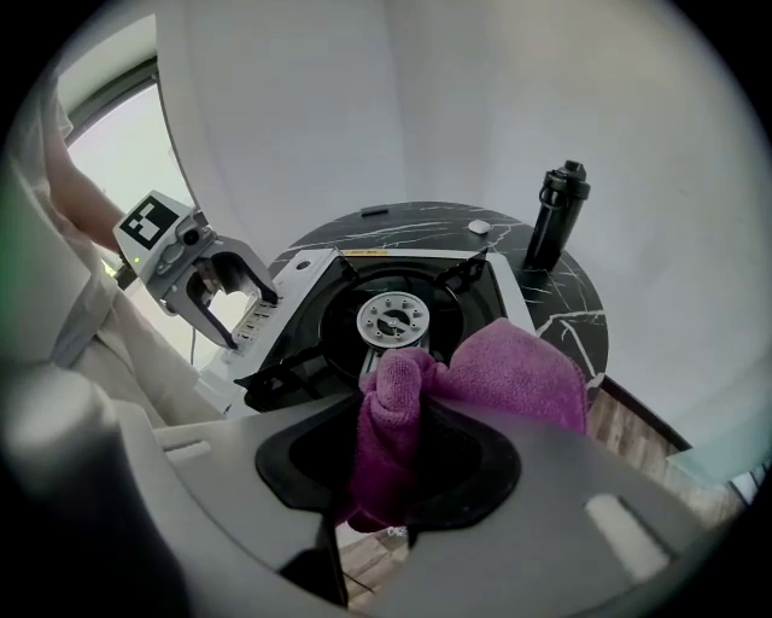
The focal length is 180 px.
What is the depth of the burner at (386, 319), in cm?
17.0
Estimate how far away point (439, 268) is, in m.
0.216
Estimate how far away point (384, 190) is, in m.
0.976
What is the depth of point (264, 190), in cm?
57.3
